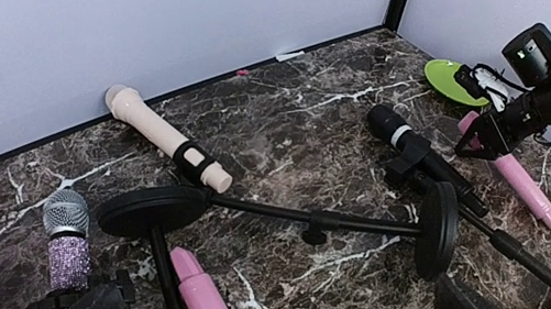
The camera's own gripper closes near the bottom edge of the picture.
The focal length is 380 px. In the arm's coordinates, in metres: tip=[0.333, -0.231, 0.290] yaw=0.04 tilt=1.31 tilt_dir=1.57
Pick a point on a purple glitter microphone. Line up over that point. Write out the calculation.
Purple glitter microphone: pixel (65, 219)
Going straight down, the gripper lands: below the picture
Gap right in the picture ≈ -0.174 m
Gap up in the picture ≈ 0.138 m
Picture right, in the arm's axes = (cos(yaw), sin(yaw)) = (cos(0.04), sin(0.04)) = (0.999, 0.040)
Picture up, in the arm's axes = (-sin(yaw), cos(yaw)) = (-0.040, 0.999)
Move = gap right × picture right + gap up × picture up = -0.174 × (0.999, 0.040) + 0.138 × (-0.040, 0.999) = (-0.179, 0.131) m
Goal = tip + move = (0.333, -0.231) + (-0.179, 0.131) = (0.154, -0.100) m
Distance to move = √((-0.179)² + 0.131²) = 0.222 m
Already lined up (within 0.02 m)? 0.222 ≥ 0.02, so no
